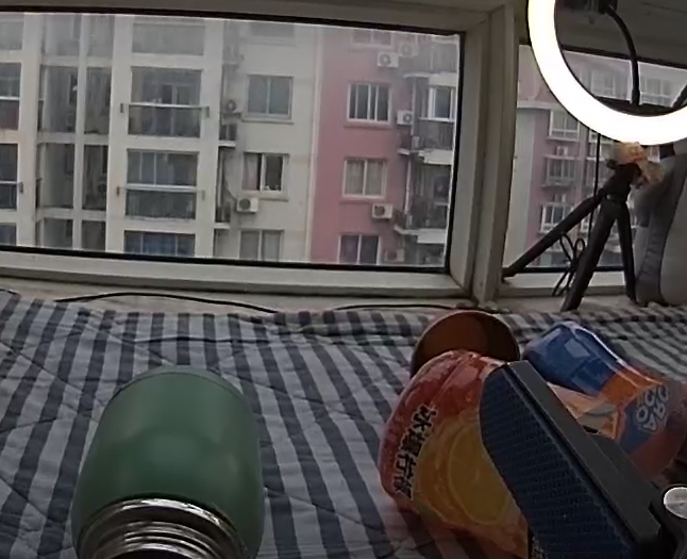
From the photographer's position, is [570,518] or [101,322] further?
[101,322]

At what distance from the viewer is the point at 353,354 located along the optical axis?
0.531m

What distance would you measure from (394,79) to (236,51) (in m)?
0.185

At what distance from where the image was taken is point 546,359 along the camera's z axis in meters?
0.417

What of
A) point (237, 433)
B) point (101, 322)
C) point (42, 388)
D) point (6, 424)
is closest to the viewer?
point (237, 433)

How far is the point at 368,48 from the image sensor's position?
71.9 centimetres

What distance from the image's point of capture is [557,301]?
72.7 cm

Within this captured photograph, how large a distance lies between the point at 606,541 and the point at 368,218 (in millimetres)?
706

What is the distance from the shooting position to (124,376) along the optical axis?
440 mm

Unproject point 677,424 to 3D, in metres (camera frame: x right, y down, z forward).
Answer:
(0.198, 0.090, 0.344)

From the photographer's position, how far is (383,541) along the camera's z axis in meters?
0.296

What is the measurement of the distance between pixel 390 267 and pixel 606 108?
1.037 ft

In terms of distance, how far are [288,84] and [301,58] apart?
0.034 meters

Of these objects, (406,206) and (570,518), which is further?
(406,206)

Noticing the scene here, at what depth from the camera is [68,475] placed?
307 mm

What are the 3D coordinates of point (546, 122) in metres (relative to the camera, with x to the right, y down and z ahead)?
(0.253, -0.180, 0.763)

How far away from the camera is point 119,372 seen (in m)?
0.442

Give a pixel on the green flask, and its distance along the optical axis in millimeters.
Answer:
(170, 478), 219 millimeters
